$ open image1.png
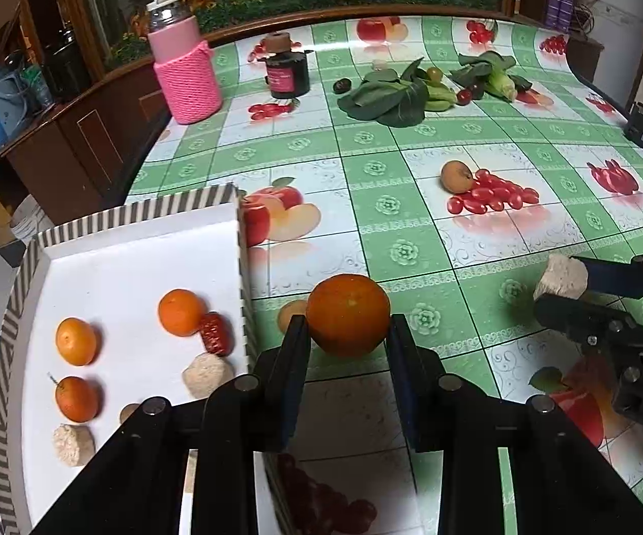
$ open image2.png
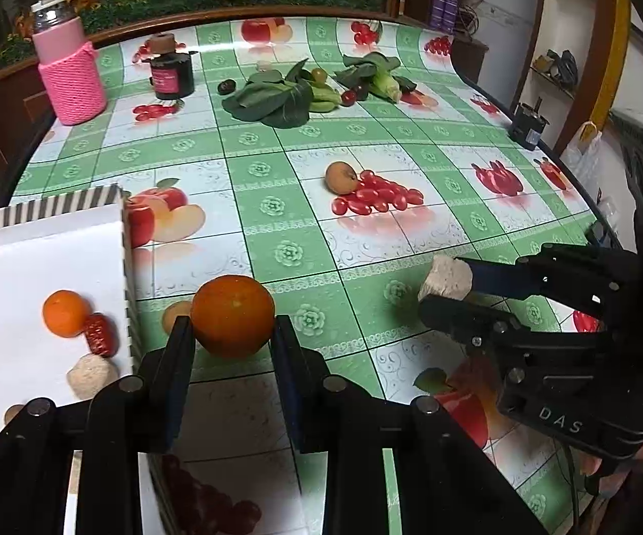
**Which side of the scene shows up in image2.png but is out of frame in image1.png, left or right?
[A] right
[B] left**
[A] right

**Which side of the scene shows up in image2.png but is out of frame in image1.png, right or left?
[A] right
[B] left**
[A] right

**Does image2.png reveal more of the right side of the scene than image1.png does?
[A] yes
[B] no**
[A] yes

